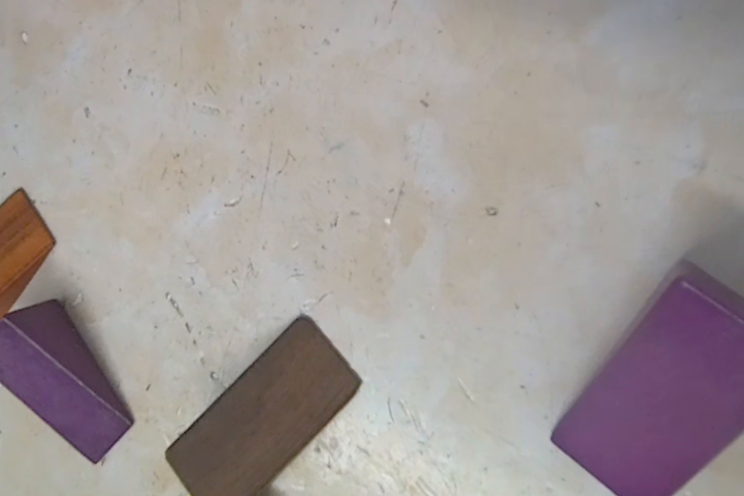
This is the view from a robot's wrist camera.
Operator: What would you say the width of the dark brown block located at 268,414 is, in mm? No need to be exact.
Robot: 29
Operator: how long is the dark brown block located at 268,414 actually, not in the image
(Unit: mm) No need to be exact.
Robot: 64
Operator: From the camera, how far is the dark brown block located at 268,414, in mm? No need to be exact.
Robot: 224
